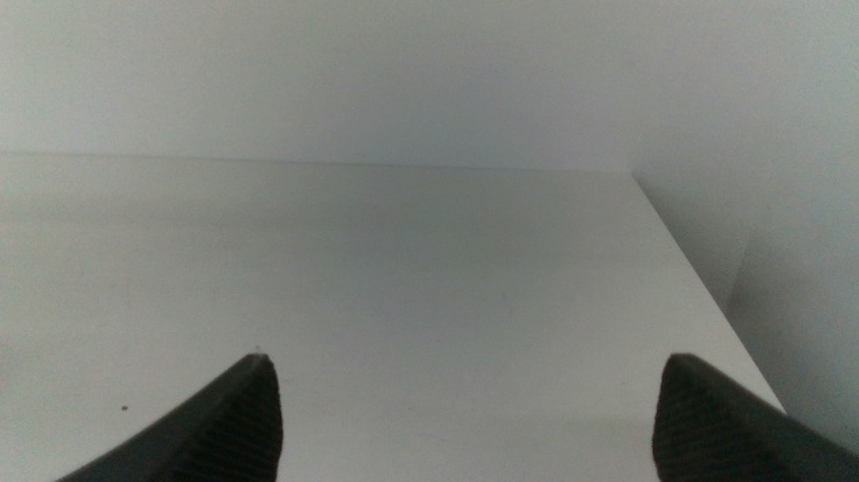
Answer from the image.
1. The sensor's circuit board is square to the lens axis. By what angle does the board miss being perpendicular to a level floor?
about 29°
